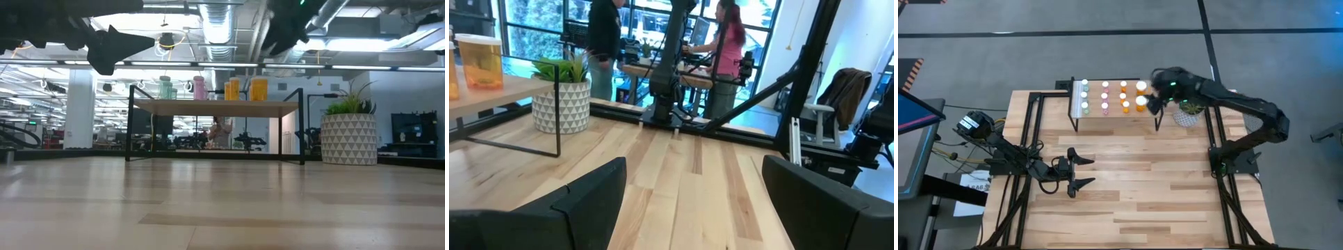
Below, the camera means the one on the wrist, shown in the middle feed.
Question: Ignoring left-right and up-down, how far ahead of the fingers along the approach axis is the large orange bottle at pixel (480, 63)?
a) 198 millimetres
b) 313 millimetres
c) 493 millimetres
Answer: a)

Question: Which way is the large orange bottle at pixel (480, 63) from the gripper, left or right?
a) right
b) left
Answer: b)

